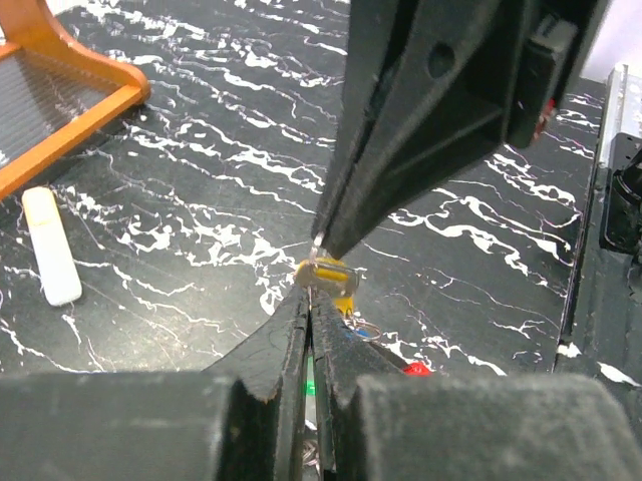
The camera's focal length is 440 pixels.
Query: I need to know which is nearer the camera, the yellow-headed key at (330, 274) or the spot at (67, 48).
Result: Should be the yellow-headed key at (330, 274).
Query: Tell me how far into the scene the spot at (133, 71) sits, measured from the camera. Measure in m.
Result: Around 0.444 m.
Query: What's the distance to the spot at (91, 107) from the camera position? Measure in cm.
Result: 45.5 cm or so.
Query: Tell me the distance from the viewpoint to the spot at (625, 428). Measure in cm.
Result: I'd estimate 3.2 cm.
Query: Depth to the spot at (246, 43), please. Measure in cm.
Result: Close to 58.0 cm.
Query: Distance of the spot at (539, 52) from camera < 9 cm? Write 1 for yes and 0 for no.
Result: 0
